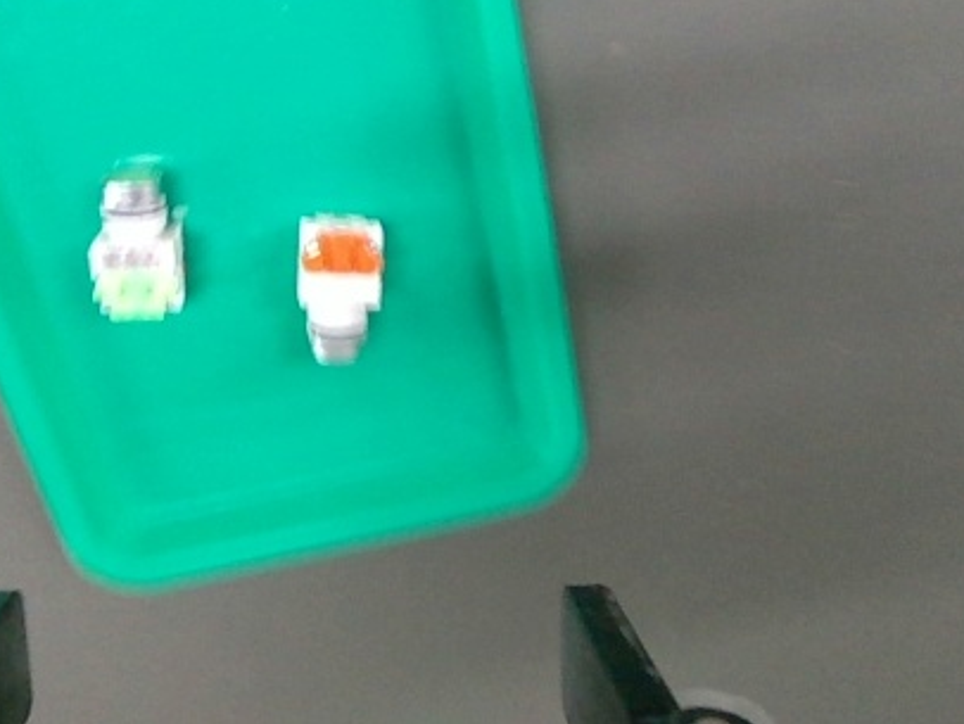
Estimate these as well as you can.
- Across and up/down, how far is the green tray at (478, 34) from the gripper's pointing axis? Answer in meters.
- Go 0.061m right and 0.154m up.
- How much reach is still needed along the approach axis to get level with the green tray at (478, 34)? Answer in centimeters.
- I'd say 23.2cm.
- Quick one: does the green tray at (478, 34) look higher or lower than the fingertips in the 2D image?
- The green tray at (478, 34) is higher in the 2D image.
